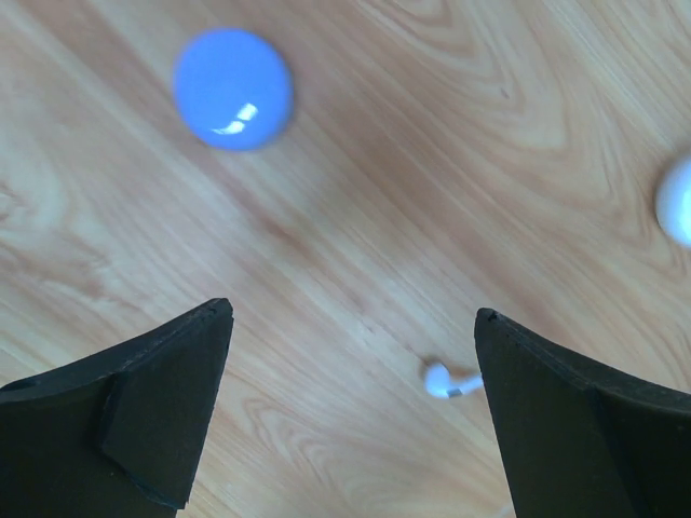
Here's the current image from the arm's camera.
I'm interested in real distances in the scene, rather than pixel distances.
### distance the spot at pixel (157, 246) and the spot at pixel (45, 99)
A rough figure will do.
3 in.

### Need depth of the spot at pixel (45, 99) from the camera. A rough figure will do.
7 in.

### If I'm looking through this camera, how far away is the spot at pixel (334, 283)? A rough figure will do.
9 in.

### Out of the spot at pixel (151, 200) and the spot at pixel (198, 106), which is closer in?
The spot at pixel (198, 106).

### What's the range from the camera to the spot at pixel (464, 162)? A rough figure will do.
8 in.

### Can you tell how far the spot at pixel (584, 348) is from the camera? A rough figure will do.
9 in.

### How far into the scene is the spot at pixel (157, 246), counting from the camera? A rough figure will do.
8 in.

